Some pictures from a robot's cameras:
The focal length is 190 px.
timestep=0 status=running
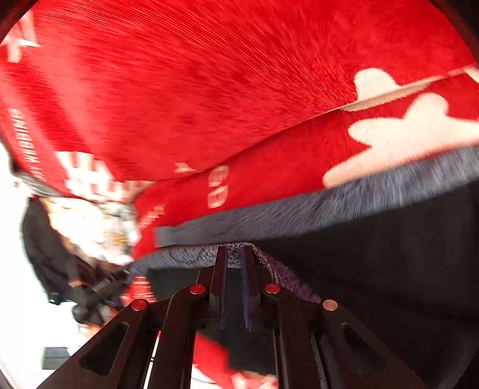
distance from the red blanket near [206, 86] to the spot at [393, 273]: 19.8 cm.
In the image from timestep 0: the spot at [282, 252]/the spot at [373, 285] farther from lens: The spot at [282, 252].
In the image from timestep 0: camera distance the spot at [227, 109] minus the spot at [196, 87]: 2.2 cm.
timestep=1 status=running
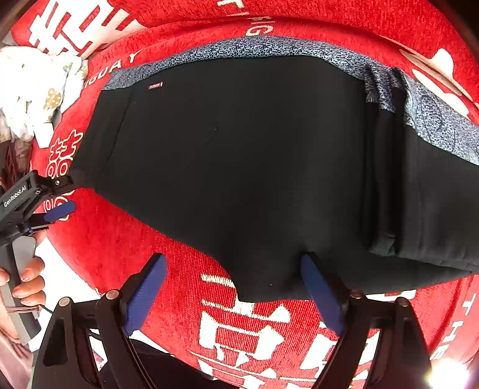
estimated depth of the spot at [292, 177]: 12.2 cm.
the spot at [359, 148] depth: 11.3 cm.
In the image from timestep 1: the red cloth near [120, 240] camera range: 20.1 cm.
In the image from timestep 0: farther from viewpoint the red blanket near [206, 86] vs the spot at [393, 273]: The red blanket near [206, 86].
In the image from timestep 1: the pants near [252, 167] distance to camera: 13.1 cm.
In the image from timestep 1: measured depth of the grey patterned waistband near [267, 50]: 12.3 cm.
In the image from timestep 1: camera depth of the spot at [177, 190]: 15.1 cm.
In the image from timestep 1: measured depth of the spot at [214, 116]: 14.3 cm.
